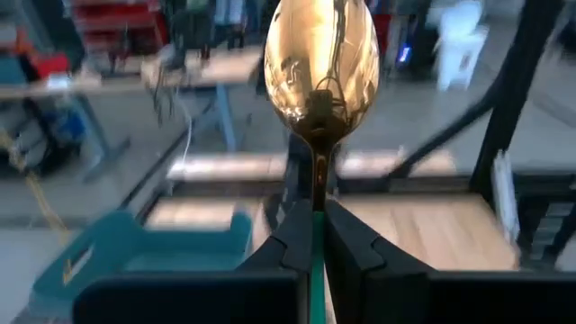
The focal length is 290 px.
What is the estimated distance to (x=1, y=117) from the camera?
7.266 ft

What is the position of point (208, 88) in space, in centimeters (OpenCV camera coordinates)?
(-68.5, -63.5, 242.4)

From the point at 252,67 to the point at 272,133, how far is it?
0.88 m

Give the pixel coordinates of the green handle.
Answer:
(314, 261)

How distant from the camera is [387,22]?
3598 mm

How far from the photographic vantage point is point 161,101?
6.851 feet

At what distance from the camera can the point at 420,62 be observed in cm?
368.1

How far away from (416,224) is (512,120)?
0.833 ft

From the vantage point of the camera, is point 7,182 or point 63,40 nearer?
point 7,182

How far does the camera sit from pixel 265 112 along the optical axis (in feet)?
10.81

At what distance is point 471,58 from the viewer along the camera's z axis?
335.4 centimetres

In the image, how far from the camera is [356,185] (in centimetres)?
65.3

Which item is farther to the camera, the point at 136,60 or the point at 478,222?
the point at 136,60

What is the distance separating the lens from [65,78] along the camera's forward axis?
2143 millimetres

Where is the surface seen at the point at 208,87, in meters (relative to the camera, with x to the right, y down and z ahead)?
(-0.685, -0.643, 2.424)

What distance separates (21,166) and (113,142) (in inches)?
31.08

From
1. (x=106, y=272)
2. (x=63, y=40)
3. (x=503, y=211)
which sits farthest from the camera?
(x=63, y=40)

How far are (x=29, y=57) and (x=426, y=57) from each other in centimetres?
391.5
